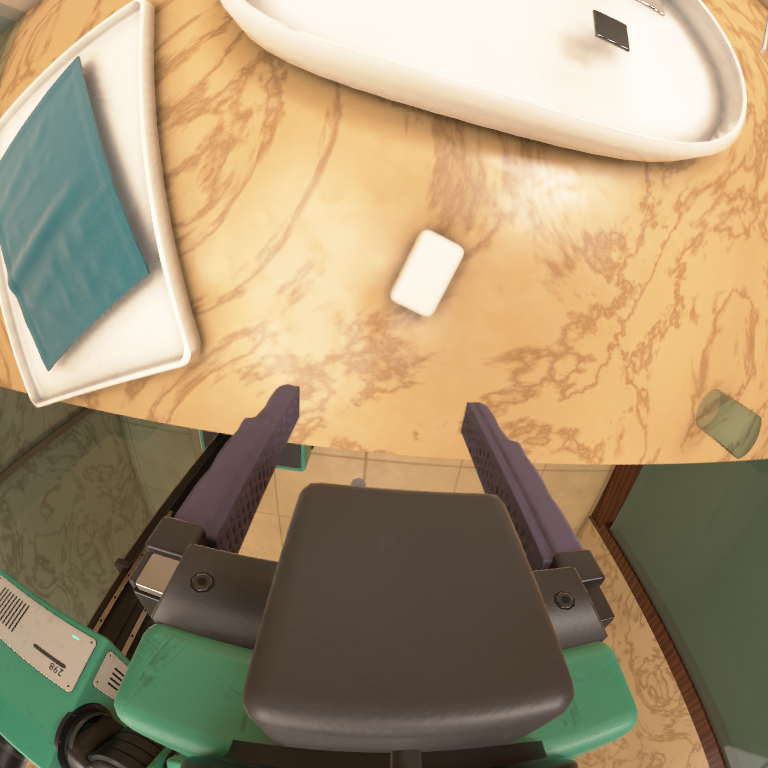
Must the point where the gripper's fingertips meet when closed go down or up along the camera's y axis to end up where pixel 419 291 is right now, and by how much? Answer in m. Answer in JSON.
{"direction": "up", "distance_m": 0.095}

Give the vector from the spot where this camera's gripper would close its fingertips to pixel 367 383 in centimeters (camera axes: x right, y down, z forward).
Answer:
(-1.6, -1.3, 19.3)

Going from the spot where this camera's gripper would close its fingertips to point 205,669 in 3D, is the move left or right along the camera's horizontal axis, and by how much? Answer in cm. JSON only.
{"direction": "left", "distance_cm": 2.5}

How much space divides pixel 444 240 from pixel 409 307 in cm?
6.9

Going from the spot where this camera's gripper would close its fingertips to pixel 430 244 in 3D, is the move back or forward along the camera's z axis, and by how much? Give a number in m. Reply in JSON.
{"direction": "forward", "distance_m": 0.118}

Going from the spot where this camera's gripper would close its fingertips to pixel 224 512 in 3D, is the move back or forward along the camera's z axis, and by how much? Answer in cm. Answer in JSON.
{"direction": "back", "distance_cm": 8.8}

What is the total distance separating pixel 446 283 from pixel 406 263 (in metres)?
0.040

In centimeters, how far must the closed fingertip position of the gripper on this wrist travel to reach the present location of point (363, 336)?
18.5

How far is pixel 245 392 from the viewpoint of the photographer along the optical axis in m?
0.368

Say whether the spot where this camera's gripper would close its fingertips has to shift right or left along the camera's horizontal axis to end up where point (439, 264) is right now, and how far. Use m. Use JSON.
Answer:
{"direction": "right", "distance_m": 0.050}

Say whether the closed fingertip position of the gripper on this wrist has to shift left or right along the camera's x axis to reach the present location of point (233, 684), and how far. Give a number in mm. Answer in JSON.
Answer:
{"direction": "left", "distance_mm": 20}

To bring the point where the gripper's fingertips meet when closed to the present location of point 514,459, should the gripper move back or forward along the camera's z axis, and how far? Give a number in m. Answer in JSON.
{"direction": "back", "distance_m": 0.050}

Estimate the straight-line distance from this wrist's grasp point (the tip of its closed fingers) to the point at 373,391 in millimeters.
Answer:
197

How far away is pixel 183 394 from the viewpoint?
371 millimetres

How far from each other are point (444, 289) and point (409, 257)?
0.141 ft

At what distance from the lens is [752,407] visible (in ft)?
1.196

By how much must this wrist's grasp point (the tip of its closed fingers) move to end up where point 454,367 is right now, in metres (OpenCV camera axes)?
(0.073, -0.029, 0.185)

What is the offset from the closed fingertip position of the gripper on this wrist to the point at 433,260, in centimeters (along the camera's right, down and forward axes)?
(4.5, -12.2, 12.4)

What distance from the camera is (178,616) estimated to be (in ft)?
0.134

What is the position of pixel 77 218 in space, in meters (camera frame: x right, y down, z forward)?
(-0.350, -0.189, 0.253)
